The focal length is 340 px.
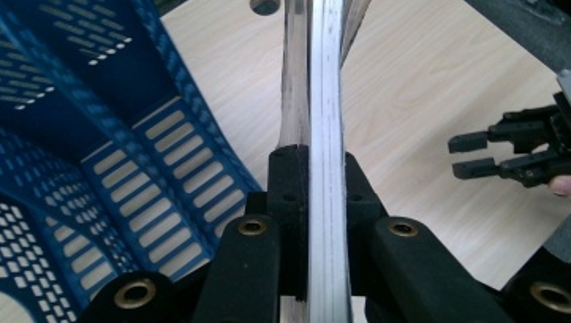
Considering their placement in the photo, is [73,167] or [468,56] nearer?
[73,167]

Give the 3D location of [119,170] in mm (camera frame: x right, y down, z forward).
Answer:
(-223, 12, 456)

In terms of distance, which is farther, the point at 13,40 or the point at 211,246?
the point at 211,246

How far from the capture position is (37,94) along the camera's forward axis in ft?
1.100

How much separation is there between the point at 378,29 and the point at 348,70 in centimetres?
9.0

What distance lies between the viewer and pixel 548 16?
1287 mm

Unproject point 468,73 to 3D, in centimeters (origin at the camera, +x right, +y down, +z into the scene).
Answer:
(27.1, -13.0, 50.9)

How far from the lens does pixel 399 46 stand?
0.522 m

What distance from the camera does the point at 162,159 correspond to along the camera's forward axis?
0.462m

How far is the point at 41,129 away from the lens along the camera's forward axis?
37.4cm

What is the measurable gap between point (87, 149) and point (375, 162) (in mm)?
386

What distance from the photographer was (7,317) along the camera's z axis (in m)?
0.401

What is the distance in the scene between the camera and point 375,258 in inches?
2.91

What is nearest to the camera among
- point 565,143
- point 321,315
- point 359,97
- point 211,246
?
point 321,315

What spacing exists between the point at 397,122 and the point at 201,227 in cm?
30.1

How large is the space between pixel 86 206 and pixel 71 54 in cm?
16.5

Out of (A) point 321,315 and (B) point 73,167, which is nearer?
(A) point 321,315

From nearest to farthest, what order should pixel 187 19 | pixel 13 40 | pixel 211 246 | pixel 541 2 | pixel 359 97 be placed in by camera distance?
pixel 13 40, pixel 211 246, pixel 359 97, pixel 187 19, pixel 541 2

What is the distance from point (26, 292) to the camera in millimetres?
337

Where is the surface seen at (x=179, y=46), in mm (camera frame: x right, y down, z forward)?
(-162, -175, 519)

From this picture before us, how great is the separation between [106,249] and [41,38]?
8.33 inches

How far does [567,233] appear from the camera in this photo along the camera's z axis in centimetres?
107.7

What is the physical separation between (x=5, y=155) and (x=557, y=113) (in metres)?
0.528
